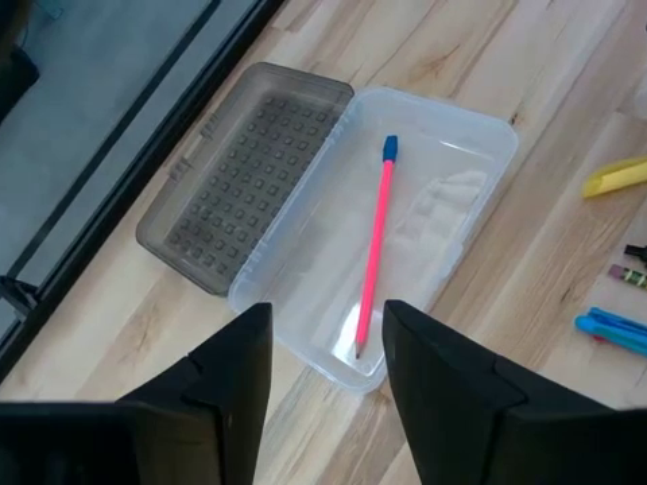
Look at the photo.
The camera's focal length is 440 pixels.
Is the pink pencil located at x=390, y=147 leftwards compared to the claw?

No.

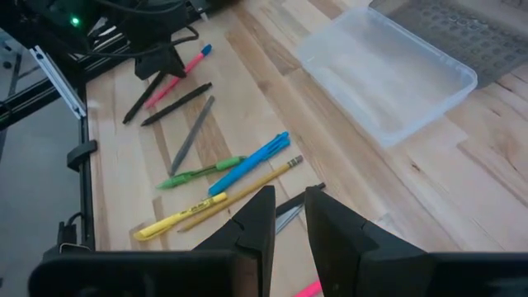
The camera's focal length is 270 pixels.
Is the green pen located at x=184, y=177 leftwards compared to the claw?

Yes.

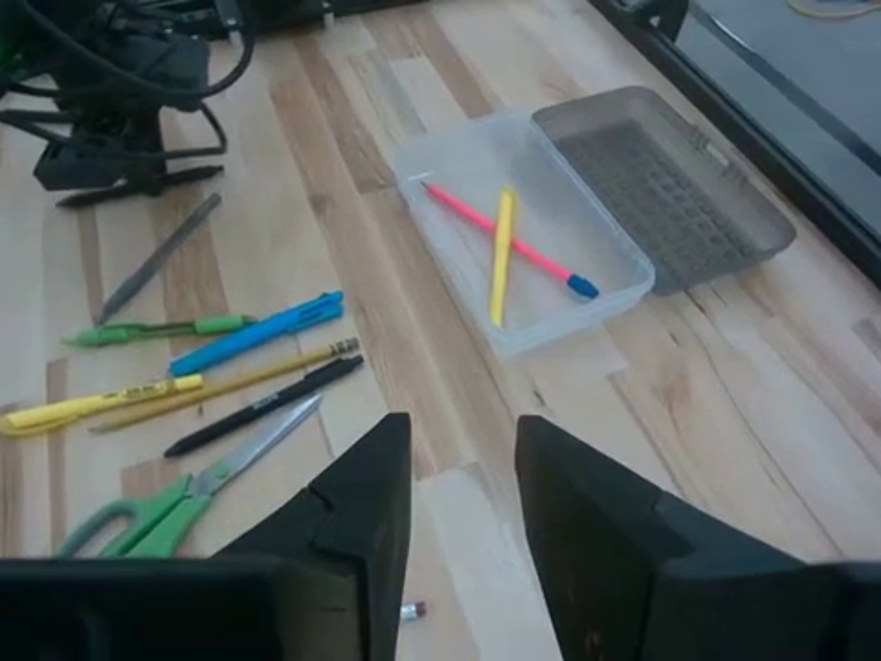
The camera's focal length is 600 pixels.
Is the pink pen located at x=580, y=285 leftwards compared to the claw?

No.

